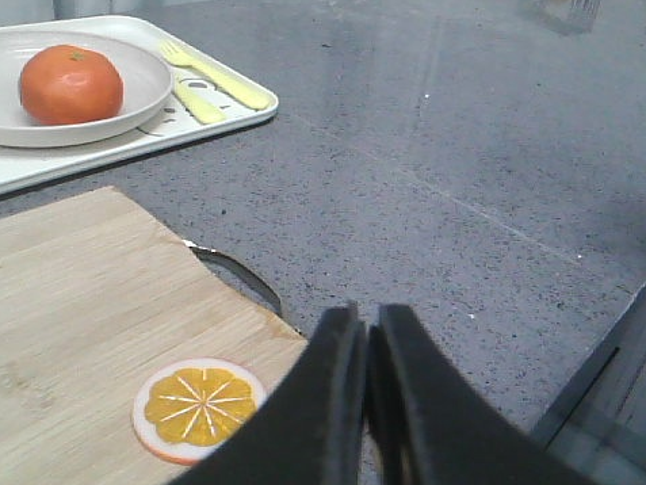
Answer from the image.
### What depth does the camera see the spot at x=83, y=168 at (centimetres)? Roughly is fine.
around 48 centimeters

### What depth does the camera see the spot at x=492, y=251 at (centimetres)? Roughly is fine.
around 47 centimeters

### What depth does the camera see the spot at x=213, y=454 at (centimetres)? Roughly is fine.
around 7 centimeters

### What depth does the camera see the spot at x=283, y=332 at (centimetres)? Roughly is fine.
around 36 centimeters

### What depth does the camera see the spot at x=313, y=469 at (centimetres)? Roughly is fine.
around 7 centimeters

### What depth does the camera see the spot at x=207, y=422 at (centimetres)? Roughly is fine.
around 31 centimeters

